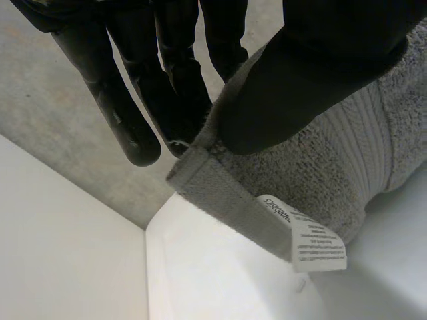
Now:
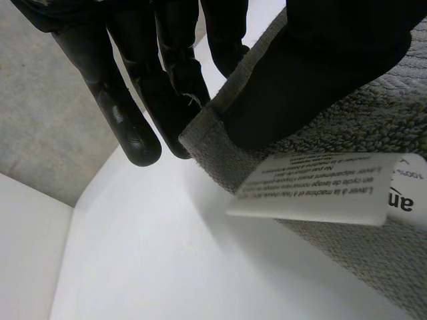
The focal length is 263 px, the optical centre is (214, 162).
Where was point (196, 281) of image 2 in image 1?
[241, 267]
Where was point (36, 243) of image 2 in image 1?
[130, 252]
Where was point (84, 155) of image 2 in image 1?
[154, 194]
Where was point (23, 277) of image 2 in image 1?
[130, 271]
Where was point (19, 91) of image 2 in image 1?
[121, 152]
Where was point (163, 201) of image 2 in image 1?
[220, 231]
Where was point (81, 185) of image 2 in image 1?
[149, 215]
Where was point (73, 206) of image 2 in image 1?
[144, 229]
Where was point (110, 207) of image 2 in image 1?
[181, 232]
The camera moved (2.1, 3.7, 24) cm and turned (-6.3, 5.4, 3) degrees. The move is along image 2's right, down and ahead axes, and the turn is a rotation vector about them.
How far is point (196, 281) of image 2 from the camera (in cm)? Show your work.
In image 1: (241, 267)
Lens distortion: small
With the camera's turn undone = (241, 267) rotated by (6.3, -5.4, -3) degrees = (220, 233)
Disparity in y = 233 − 281 = -48 px
Pixels from centre = 233 − 162 = 71 px
Depth = (focal length × move down − pixels from centre × move ahead) / disparity = (263 × 3.7 − 71 × 24) / (-48) = (973.1 − 1704) / (-48) = -730.9 / (-48) = 15.2 cm
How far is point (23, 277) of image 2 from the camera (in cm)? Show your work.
In image 1: (130, 271)
Lens distortion: small
With the camera's turn undone = (130, 271) rotated by (6.3, -5.4, -3) degrees = (111, 246)
Disparity in x = 111 − 23 = 88 px
Pixels from centre = 111 − 214 = -103 px
Depth = (focal length × move right − pixels from centre × move ahead) / disparity = (263 × 2.1 − (-103) × 24) / 88 = (552.3 − (-2472)) / 88 = 3024.3 / 88 = 34.4 cm
